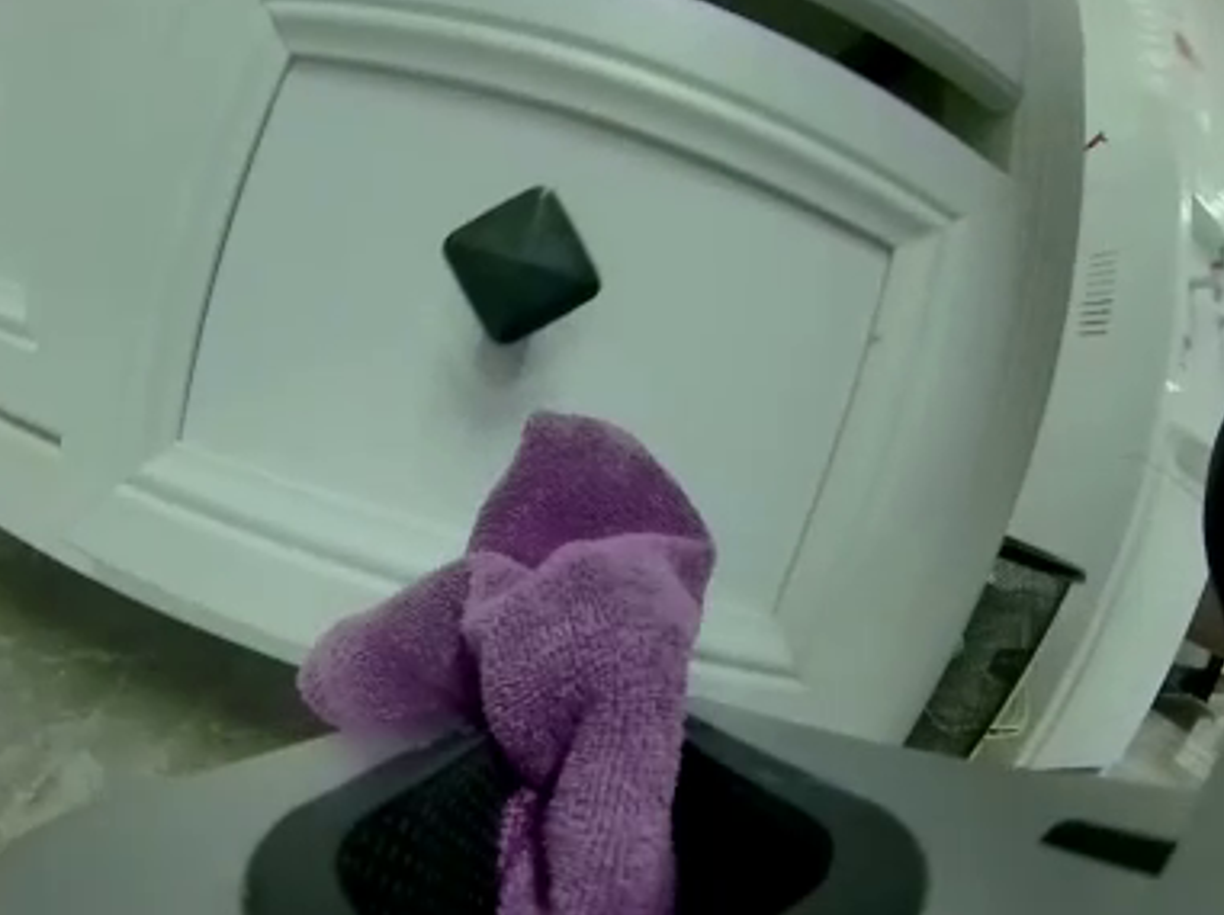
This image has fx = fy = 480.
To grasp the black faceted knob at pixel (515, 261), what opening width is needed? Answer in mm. Approximately 30 mm.
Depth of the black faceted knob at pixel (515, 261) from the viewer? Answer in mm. Approximately 108 mm.
